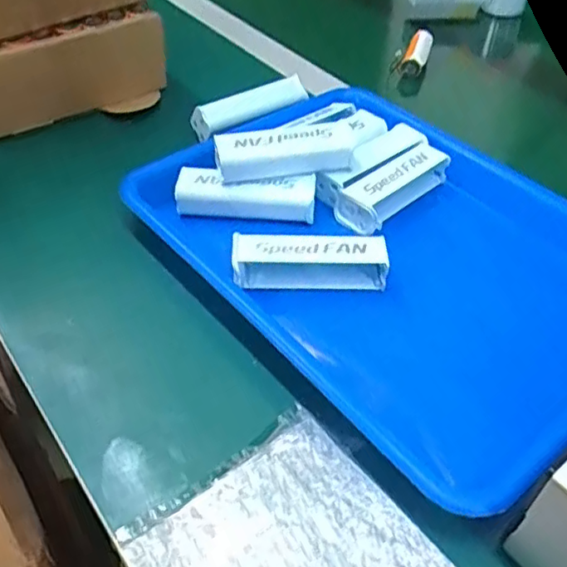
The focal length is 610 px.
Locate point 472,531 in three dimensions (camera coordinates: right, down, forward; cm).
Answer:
(9.3, 12.2, 29.8)

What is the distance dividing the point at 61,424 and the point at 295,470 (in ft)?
0.433

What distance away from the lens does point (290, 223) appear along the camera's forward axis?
1.495ft

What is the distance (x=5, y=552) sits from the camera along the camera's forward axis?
319 mm

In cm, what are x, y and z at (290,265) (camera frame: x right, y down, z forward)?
(0.5, -1.2, 39.5)

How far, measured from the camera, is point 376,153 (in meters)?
0.474

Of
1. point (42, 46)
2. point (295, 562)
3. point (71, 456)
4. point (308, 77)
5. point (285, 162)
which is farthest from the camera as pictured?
point (308, 77)

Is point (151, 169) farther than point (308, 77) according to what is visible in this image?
No

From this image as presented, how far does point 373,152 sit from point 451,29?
0.396 meters

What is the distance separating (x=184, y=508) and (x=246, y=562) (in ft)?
0.131

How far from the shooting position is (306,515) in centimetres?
29.9

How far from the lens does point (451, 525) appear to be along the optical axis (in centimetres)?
30.3

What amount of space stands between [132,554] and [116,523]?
18 mm

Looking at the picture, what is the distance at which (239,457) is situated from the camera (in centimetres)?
32.2

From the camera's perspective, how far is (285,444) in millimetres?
326

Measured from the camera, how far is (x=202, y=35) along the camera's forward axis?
1.908 feet

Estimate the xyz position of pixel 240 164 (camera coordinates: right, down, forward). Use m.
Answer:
(-0.031, -0.085, 0.436)

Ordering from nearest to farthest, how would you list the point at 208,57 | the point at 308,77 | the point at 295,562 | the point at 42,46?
1. the point at 295,562
2. the point at 42,46
3. the point at 208,57
4. the point at 308,77

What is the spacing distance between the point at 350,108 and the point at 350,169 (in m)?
0.087

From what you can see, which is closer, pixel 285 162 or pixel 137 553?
pixel 137 553

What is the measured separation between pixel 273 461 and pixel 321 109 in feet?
1.024

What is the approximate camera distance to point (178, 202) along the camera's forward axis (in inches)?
17.29
